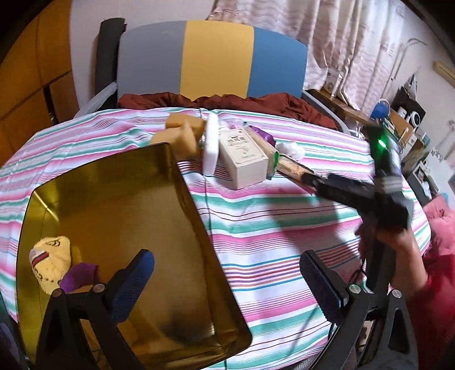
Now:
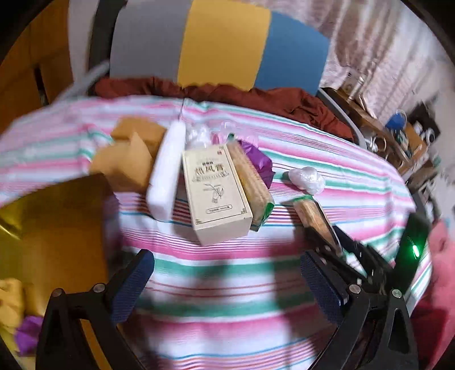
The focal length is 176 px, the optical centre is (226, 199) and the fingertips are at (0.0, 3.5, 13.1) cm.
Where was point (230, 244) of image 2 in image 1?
[255, 186]
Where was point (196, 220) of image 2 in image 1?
[236, 162]
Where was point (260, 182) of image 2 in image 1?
[268, 144]
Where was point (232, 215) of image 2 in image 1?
[257, 158]
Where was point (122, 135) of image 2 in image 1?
[174, 123]
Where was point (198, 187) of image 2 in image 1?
[232, 148]
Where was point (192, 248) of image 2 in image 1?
[231, 191]
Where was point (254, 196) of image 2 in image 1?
[266, 151]
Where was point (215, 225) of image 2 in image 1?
[248, 164]
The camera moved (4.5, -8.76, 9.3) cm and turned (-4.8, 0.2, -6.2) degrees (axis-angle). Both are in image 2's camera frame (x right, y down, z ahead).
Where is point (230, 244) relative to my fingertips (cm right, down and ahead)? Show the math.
Match in image 1: (255, 186)
Lens distortion: small
Corrected for the turn = (255, 186) rotated by (4.8, -0.2, 6.2) degrees = (257, 174)
Disparity in y = 174 - 244 = -70 px
Pixels from centre = 174 - 199 = -25 px
Depth = (focal length * move down - pixels from centre * move ahead) / disparity = (176 * (-8.76) - (-25) * 9.3) / (-70) = (-1541.76 - (-232.5)) / (-70) = -1309.26 / (-70) = 18.7 cm
Right of the camera = (x - centre x) * depth / focal length = (230 - 226) * 18.7 / 176 = 0.4 cm
Down from the camera = (y - centre y) * depth / focal length = (244 - 199) * 18.7 / 176 = 4.8 cm
Offset = (right, down, depth) - fingertips = (0.4, 4.8, 18.7) - (0.0, 3.5, 13.1) = (0.4, 1.3, 5.6) cm
Would closing now pinch that exact spot? no
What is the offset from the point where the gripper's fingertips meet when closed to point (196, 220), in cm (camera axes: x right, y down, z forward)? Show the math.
Match in image 1: (236, 162)
Lens distortion: small
Corrected for the turn = (236, 162) rotated by (4.8, -0.2, 6.2) degrees = (240, 148)
Disparity in y = 148 - 220 = -72 px
Pixels from centre = 148 - 199 = -51 px
Depth = (focal length * move down - pixels from centre * move ahead) / disparity = (176 * (-8.76) - (-51) * 9.3) / (-72) = (-1541.76 - (-474.3)) / (-72) = -1067.46 / (-72) = 14.8 cm
Right of the camera = (x - centre x) * depth / focal length = (196 - 226) * 14.8 / 176 = -2.5 cm
Down from the camera = (y - centre y) * depth / focal length = (220 - 199) * 14.8 / 176 = 1.8 cm
Offset = (right, down, depth) - fingertips = (-2.5, 1.8, 14.8) - (0.0, 3.5, 13.1) = (-2.5, -1.7, 1.7) cm
Would closing now pinch that exact spot? no
